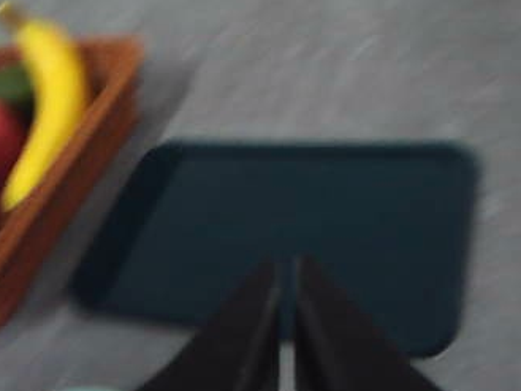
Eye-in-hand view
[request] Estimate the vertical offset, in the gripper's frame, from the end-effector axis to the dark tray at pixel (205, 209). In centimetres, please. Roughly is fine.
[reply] Move the gripper 19 centimeters down.
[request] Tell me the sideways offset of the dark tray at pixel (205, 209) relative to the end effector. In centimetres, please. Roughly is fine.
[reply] That's 6 centimeters left.
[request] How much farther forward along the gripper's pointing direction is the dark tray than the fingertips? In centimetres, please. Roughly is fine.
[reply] About 35 centimeters, forward only.
